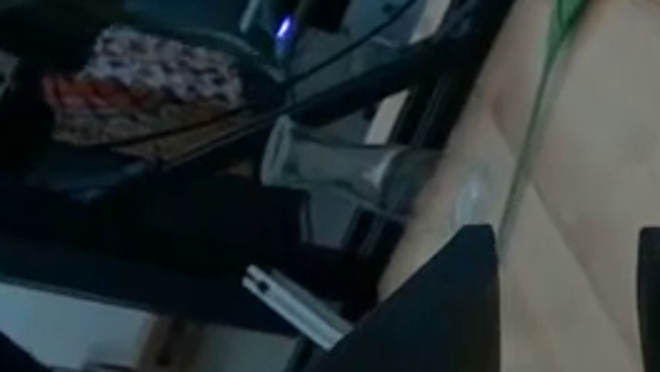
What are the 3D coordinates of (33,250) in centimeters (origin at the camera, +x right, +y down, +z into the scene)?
(-21.2, 4.6, 66.1)

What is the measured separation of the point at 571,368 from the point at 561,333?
0.021 meters

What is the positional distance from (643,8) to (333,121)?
0.264 metres

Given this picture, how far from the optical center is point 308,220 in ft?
2.260

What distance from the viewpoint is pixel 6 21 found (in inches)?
16.24

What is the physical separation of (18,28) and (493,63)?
1.041 ft

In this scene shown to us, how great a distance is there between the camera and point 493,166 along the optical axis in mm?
548

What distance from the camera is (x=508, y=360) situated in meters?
0.469

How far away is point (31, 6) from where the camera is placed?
1.333ft

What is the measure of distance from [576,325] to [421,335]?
1.197 feet

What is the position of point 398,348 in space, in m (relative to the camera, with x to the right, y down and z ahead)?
(0.006, 0.014, 0.072)

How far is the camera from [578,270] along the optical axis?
0.422 m

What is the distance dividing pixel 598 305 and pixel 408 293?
1.118 feet

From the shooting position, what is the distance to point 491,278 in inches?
3.59

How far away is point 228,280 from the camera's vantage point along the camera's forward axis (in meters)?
0.683

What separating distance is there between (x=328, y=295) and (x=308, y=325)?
0.042 meters

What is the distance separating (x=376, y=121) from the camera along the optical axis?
2.385 ft

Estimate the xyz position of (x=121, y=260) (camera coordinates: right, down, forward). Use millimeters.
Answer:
(-153, 56, 671)
